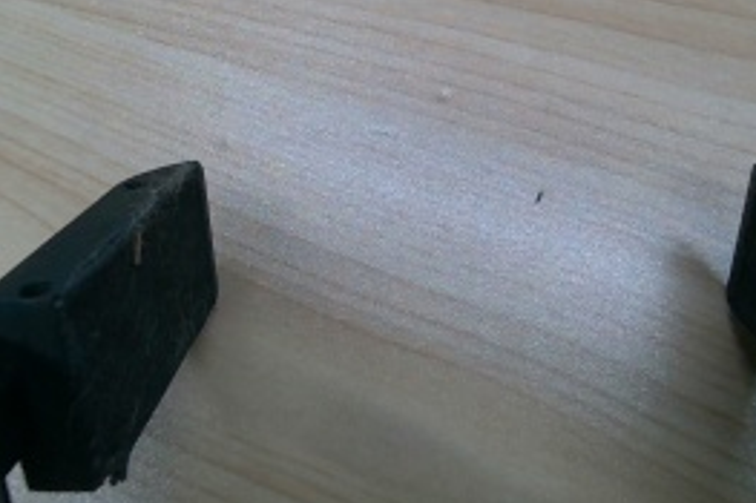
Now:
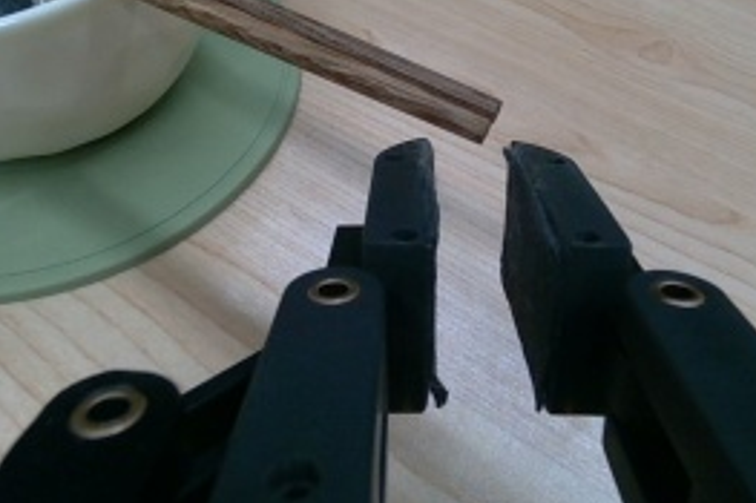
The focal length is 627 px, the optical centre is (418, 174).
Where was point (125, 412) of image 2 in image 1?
on the gripper
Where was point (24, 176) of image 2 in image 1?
out of view
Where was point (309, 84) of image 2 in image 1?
out of view
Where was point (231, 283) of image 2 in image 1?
out of view
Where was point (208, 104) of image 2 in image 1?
out of view
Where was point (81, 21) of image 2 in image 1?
out of view
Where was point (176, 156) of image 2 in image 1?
out of view
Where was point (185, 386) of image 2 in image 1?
out of view
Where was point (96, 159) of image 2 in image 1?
out of view
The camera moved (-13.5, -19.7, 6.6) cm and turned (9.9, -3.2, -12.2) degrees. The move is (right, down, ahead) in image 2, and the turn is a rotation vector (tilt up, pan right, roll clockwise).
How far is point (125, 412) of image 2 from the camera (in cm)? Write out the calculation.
In image 1: it moves with the camera, so can't triangulate
Estimated depth ≈ 5.8 cm
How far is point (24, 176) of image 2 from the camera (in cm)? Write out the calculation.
In image 1: out of view, so can't triangulate
Estimated depth ≈ 17.3 cm
